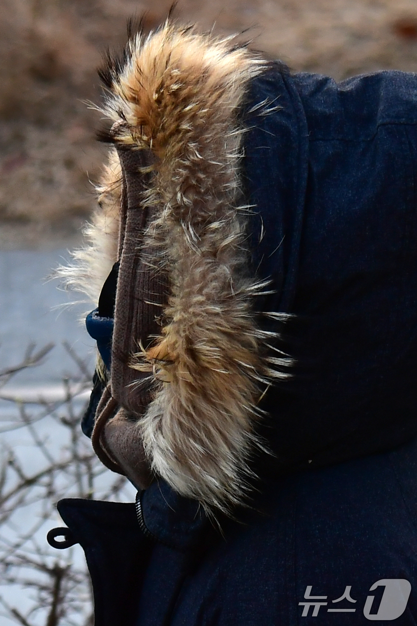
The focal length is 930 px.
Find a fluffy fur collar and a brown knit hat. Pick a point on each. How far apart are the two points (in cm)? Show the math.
Fluffy fur collar: at (192, 252), depth: about 68.1 cm
Brown knit hat: at (132, 327), depth: about 73.4 cm
Gap in the image plane: about 7.5 cm
Depth gap = 73.4 - 68.1 = 5.3 cm
Total distance = sqrt(gap in the image plane^2 + depth gap^2) = sqrt(7.5^2 + 5.3^2) = 9.2 cm
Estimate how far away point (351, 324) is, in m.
0.685
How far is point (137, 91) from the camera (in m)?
0.697
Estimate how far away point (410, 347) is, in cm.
69.3
